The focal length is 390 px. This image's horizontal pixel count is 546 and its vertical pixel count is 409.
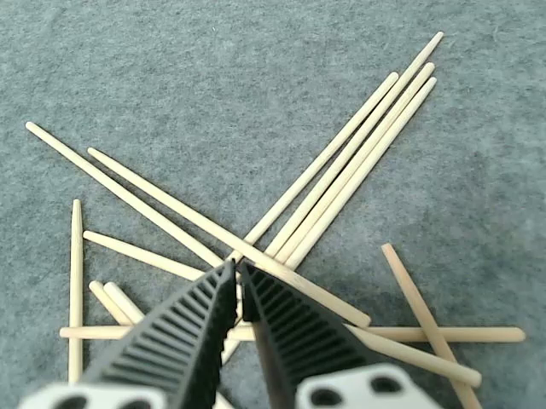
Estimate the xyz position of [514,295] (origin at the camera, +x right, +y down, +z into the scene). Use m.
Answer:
(0.102, 0.039, 0.158)

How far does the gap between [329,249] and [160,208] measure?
0.082 m

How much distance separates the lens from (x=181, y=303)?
10.5 centimetres

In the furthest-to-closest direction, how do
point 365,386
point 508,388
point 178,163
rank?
point 178,163, point 508,388, point 365,386

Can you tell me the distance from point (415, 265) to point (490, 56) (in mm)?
126

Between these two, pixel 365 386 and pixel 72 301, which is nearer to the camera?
pixel 365 386

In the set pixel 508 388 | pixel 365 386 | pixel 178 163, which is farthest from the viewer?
pixel 178 163

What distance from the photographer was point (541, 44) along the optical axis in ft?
0.694

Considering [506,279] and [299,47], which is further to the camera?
[299,47]

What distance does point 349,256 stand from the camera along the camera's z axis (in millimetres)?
169

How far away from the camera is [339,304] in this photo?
156 millimetres

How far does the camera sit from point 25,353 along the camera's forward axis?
16.6 centimetres

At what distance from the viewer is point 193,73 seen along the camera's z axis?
22.6 cm

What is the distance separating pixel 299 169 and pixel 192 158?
0.183 ft

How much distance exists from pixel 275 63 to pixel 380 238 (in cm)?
11.6

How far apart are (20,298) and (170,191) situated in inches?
3.24

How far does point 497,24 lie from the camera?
219mm

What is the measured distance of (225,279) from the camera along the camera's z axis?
11.6 centimetres

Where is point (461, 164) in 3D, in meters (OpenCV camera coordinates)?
(0.092, -0.017, 0.183)

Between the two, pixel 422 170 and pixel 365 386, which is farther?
pixel 422 170

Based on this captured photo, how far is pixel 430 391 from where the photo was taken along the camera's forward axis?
14.6 centimetres

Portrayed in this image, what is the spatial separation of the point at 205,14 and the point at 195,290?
0.657 feet

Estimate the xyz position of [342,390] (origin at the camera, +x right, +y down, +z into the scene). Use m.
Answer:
(0.014, 0.035, 0.071)
